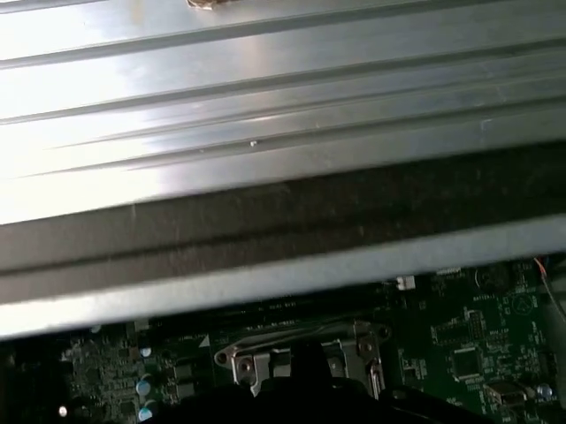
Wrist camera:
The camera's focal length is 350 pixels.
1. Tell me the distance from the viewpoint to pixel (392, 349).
Depth: 20.2cm.
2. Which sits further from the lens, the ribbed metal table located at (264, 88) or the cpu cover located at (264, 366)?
I'd go with the ribbed metal table.
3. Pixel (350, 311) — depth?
Pixel (350, 311) sits about 20.1cm away.
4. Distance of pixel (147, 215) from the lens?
Estimated at 5.5cm.
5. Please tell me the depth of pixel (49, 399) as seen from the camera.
19.6cm or so.
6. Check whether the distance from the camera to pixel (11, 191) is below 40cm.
Yes
